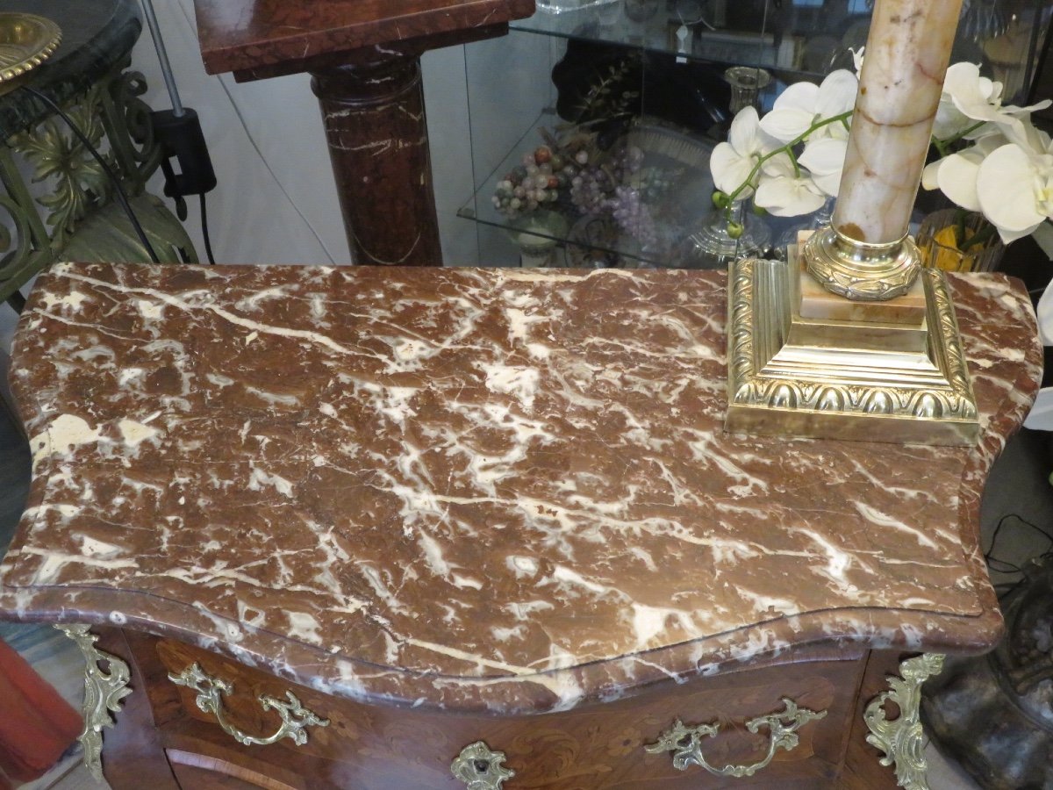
Q1. Tell me the actual length of the brass drawer handle at x=694, y=737. [meters]
A1. 0.15 metres.

Q2. how long the brass lamp base in real life
[meters]
A2. 0.20 metres.

Q3. The brass lamp base — depth, in meters?
A3. 1.26 metres.

Q4. At what distance from the camera does the marble pedestal column at x=380, y=159 appear, in meters?
A4. 1.64 metres.

